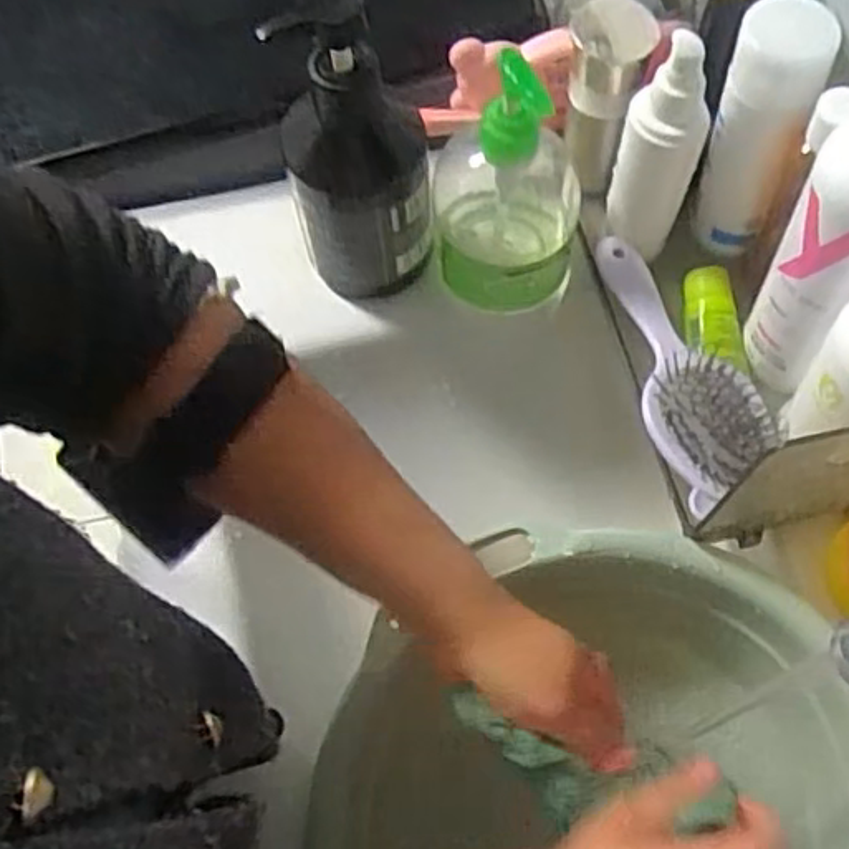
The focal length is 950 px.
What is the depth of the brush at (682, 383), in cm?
53.3
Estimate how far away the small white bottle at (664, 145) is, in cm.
51.6
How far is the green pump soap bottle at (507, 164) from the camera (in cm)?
52.8
